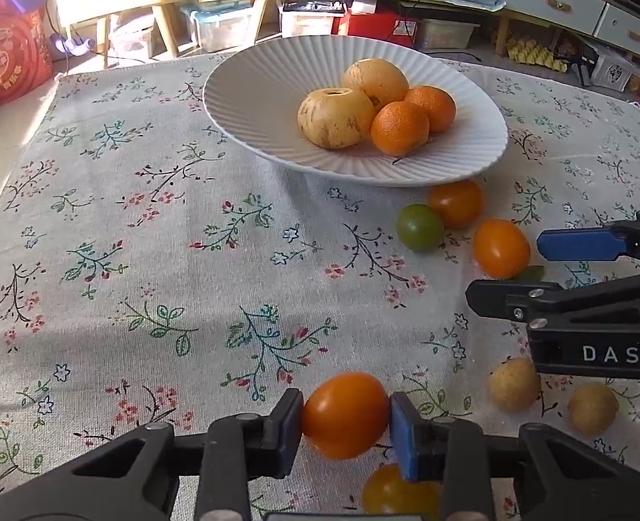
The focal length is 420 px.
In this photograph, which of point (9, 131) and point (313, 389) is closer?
point (313, 389)

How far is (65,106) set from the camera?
30.8 cm

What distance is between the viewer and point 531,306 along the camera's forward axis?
14.2cm

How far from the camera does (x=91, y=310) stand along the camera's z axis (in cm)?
18.3

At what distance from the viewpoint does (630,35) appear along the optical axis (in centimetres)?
115.5

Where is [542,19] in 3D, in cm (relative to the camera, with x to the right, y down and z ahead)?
(74.7, -86.5, 112.6)

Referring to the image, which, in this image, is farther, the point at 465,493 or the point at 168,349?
the point at 168,349

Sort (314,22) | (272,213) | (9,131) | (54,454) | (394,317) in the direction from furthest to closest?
1. (314,22)
2. (9,131)
3. (272,213)
4. (394,317)
5. (54,454)

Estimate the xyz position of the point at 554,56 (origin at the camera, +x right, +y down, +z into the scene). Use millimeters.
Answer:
(910, -845, 1330)

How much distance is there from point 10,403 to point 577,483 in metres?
0.216

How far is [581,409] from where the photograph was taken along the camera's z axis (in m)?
0.160

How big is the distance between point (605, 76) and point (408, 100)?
165.0cm

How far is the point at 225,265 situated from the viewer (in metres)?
0.209

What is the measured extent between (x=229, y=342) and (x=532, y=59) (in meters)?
1.604

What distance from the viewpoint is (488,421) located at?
0.553ft

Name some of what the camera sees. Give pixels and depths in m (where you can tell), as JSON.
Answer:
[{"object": "yellow-orange tomato", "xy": [393, 488]}, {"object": "orange tomato", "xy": [347, 414], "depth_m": 0.131}]

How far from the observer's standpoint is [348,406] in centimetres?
13.2

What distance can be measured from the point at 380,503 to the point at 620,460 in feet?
0.443
